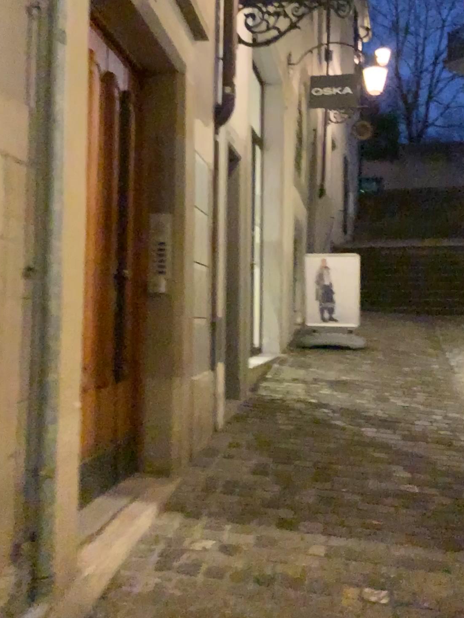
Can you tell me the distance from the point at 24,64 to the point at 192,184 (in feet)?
6.48

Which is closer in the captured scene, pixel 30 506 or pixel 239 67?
pixel 30 506

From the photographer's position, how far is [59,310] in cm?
195

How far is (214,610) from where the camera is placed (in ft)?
7.44

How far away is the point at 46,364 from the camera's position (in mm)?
1903

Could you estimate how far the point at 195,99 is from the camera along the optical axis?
376cm

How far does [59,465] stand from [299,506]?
1511 millimetres

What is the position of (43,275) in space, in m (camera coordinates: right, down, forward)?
(-0.52, -0.09, 1.87)

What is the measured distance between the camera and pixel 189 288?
3.73 metres

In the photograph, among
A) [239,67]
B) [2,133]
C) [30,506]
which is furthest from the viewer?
[239,67]

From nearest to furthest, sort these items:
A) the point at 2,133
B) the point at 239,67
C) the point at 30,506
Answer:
the point at 2,133
the point at 30,506
the point at 239,67

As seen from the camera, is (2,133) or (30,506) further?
(30,506)

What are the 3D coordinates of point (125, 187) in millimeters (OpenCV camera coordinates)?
(-527, -602, 3312)

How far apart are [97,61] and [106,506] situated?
187cm

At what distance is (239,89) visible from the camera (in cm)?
474

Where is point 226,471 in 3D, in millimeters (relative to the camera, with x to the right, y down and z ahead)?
(-26, 850, 3587)

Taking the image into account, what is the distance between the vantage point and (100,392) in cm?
303

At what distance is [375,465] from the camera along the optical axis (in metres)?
3.75

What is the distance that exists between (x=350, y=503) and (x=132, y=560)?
1.12 meters

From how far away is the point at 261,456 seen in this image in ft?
12.7

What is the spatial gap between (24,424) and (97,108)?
154 cm

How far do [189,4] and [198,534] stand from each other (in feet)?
8.91
